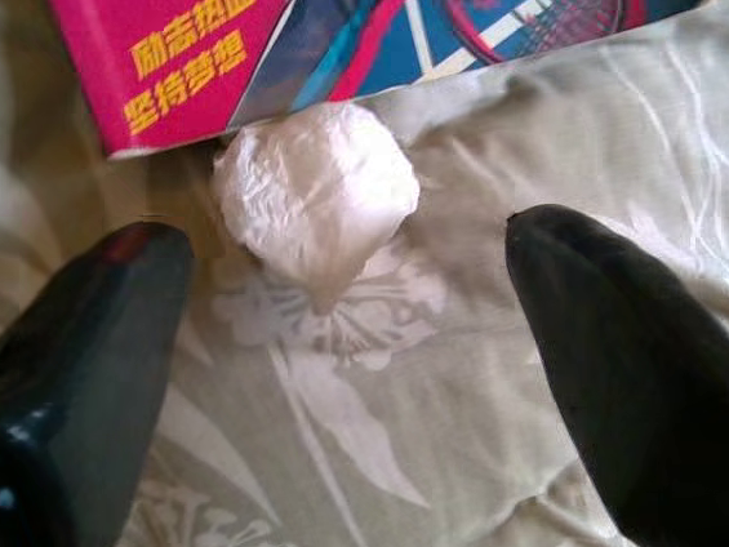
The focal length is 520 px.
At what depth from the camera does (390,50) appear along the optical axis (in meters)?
0.108

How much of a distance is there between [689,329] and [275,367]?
3.95 inches

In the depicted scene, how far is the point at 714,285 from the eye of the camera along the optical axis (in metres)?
0.157

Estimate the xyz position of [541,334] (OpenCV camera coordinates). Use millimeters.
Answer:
(31, 11, 91)

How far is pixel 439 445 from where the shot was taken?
153 millimetres

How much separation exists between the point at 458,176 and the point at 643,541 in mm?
86

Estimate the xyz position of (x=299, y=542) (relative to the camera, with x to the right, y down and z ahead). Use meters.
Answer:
(-0.020, 0.085, 0.162)

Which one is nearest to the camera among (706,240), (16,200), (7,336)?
(7,336)

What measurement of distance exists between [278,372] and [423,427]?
45 millimetres

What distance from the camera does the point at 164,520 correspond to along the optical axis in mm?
154

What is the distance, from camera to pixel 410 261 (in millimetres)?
133

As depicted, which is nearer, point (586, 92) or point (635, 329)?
point (635, 329)

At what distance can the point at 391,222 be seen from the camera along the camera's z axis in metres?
0.104

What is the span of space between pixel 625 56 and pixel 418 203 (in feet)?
0.211

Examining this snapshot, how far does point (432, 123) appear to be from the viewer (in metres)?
0.125

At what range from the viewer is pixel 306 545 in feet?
0.533

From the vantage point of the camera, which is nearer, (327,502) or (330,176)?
(330,176)

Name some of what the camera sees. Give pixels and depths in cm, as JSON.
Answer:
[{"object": "crumpled white paper wad", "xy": [314, 191], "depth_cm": 10.3}]
